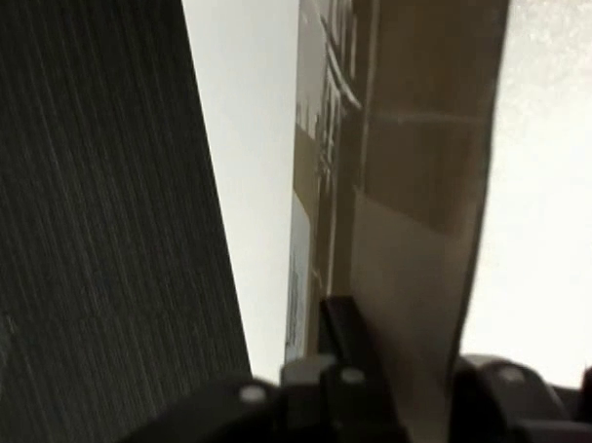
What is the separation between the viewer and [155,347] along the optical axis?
4.101 ft

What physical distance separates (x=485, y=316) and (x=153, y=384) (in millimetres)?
1037

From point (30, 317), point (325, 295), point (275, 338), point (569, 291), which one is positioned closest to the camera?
point (325, 295)

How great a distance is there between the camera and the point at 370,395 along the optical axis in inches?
4.76

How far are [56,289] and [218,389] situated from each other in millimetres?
1223

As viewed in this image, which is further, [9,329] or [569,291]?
[9,329]

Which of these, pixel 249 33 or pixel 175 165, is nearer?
pixel 249 33

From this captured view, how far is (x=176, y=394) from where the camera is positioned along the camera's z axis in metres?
1.272

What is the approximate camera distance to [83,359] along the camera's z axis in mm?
1294

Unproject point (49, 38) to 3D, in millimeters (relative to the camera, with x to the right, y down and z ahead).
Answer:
(-391, -290, 1121)

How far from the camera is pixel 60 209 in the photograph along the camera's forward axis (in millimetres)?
1210

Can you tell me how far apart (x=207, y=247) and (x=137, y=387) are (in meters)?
0.321

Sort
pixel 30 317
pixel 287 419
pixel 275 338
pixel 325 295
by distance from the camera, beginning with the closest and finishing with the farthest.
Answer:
1. pixel 287 419
2. pixel 325 295
3. pixel 275 338
4. pixel 30 317

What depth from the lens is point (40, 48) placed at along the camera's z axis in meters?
1.128

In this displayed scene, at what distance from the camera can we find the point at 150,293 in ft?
4.001

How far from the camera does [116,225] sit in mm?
1195

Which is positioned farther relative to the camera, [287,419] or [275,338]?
[275,338]

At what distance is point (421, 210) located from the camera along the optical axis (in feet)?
0.431

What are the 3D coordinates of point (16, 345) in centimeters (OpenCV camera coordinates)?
(-53.8, 23.8, 132.3)

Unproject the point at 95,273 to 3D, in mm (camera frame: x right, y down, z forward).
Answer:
(-355, 91, 1232)

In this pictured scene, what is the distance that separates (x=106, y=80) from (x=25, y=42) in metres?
0.149
